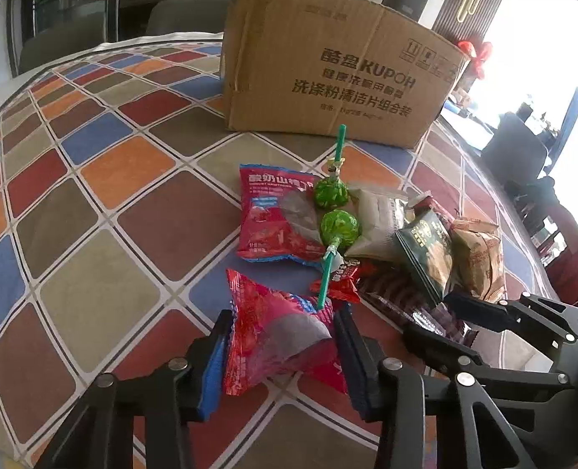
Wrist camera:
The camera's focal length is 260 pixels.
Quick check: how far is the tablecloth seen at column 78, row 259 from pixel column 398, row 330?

~209 millimeters

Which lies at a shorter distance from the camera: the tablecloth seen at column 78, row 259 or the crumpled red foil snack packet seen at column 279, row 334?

The crumpled red foil snack packet

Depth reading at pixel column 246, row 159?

~204 millimeters

